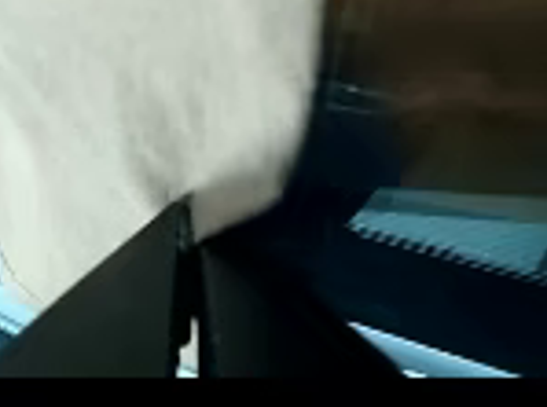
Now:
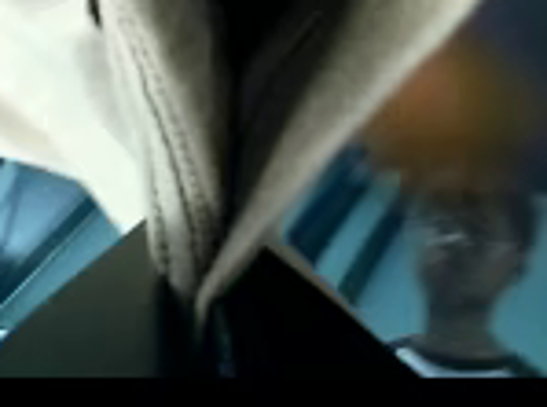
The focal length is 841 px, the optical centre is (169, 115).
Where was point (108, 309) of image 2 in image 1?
on the gripper
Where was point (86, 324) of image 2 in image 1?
on the gripper
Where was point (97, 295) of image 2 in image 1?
on the gripper
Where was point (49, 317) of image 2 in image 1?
on the gripper
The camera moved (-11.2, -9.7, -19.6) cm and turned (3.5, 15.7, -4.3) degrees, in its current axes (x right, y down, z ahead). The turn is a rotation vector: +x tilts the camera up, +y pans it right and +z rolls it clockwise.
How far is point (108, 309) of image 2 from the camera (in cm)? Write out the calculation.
In image 1: it moves with the camera, so can't triangulate
Depth by eye ~ 11.5 cm
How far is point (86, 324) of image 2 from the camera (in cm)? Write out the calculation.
In image 1: it moves with the camera, so can't triangulate
Depth by eye ~ 11.1 cm
